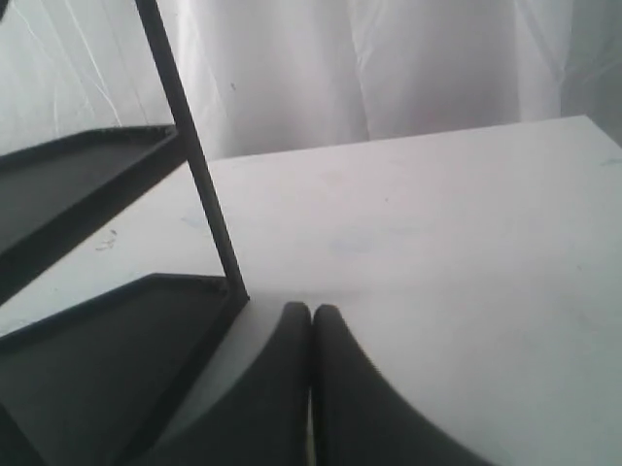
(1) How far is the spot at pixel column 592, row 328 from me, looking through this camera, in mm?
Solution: about 347 mm
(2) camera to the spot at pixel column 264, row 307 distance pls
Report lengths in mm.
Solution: about 440 mm
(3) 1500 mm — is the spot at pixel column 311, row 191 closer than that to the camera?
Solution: yes
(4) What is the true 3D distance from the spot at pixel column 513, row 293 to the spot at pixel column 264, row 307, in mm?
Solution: about 214 mm
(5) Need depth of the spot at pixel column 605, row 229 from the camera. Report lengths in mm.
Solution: about 442 mm
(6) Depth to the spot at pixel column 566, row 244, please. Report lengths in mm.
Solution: about 435 mm
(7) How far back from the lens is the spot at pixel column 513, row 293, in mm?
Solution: about 393 mm
